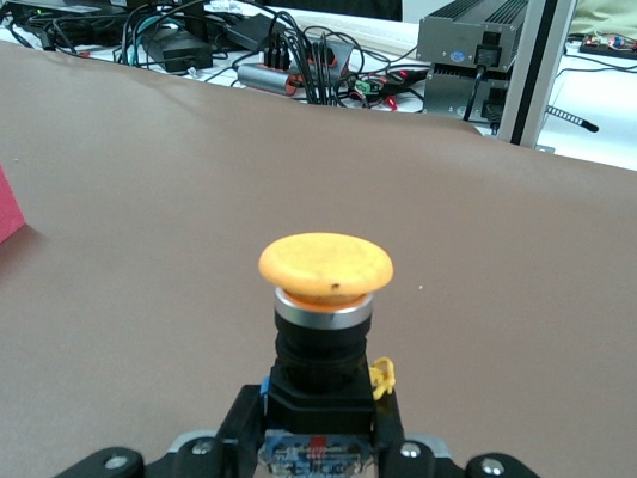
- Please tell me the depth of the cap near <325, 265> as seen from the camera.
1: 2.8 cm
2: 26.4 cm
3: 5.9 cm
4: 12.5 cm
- 4
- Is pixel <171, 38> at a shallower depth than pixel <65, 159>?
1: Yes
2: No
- 2
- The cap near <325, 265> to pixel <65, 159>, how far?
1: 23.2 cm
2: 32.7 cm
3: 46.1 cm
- 3
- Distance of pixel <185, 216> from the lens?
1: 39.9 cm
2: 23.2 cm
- 1
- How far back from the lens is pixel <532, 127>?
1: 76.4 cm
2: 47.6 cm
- 2
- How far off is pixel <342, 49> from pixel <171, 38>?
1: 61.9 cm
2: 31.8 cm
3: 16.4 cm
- 2
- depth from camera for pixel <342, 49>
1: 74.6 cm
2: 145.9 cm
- 1
